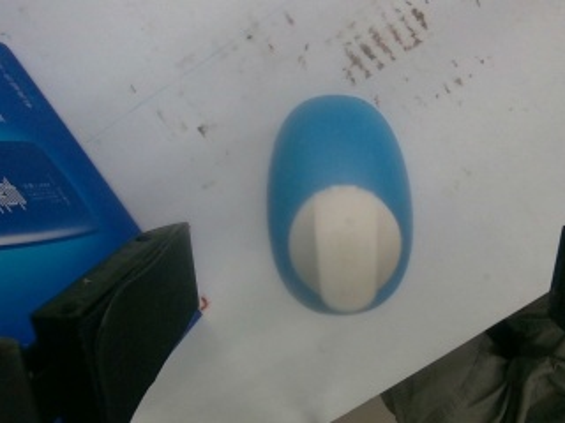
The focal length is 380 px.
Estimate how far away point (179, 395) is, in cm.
31.3
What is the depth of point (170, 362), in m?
0.31
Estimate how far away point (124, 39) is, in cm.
27.6
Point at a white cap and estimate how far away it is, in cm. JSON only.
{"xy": [346, 238], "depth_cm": 10.3}
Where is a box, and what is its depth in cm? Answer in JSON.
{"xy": [45, 221], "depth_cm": 20.9}
